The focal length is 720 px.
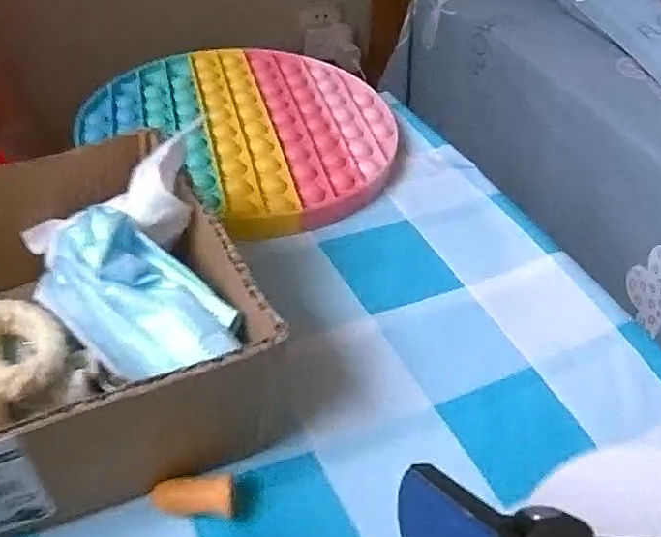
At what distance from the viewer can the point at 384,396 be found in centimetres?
30.2

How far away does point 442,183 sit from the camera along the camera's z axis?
424 mm

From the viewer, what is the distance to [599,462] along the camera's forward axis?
7.77 inches

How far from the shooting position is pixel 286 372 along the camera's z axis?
1.006 ft

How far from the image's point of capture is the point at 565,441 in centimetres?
28.9

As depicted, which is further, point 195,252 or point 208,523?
point 195,252

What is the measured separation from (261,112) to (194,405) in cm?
25.6

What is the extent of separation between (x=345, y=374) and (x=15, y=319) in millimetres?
139

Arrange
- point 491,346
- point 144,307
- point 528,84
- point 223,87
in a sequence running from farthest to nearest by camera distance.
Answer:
point 528,84, point 223,87, point 491,346, point 144,307

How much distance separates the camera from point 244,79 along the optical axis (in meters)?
0.47

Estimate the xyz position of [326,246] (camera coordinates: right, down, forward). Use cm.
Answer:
(-0.2, -1.1, 37.3)

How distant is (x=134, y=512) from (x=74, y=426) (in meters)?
0.06

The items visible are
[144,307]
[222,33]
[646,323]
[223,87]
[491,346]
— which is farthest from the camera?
[222,33]

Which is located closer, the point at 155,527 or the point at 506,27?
the point at 155,527

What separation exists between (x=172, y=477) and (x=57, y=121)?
97.4 centimetres

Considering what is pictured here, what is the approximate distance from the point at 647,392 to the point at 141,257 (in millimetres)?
234

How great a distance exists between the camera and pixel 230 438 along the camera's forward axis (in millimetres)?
253

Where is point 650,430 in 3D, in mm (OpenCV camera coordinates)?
(147, 69, 296)

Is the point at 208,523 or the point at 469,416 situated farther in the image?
the point at 469,416

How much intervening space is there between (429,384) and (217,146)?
0.19 meters

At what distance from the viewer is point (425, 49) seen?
1021 mm

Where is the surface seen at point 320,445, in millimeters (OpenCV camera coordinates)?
(-3, 70, 279)

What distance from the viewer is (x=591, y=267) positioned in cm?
81.8
